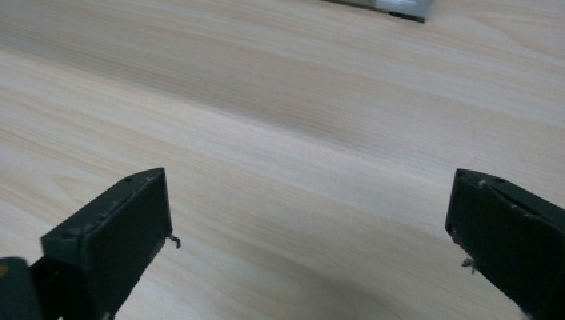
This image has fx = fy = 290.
Query: Does the spot at (167, 84) sit beyond the 120 millimeters mark from the camera? Answer yes or no.
Result: yes
Query: Estimate the camera's range to the spot at (545, 180). Tell me briefly.
Result: The depth of the spot at (545, 180) is 145 millimeters.
Query: Which is the closer of the two, the spot at (55, 164) or the spot at (157, 26)? Use a full sentence.
Result: Of the two, the spot at (55, 164) and the spot at (157, 26), the one nearest the camera is the spot at (55, 164).
Query: Please determine how far apart the spot at (55, 164) and the spot at (211, 167) are. Use a full sentence.
Result: distance from the spot at (55, 164) to the spot at (211, 167) is roughly 95 millimeters
Query: Along the viewing direction, how far away is the spot at (211, 167)? Use a full sentence.
Result: Relative to the camera, the spot at (211, 167) sits at a depth of 161 millimeters.
Query: How far back from the lens is the spot at (476, 291)? Tell me briefly.
Result: The spot at (476, 291) sits 128 millimeters from the camera.
Query: depth of the spot at (219, 258)
Use a full sentence.
Result: The camera sees the spot at (219, 258) at a depth of 142 millimeters.
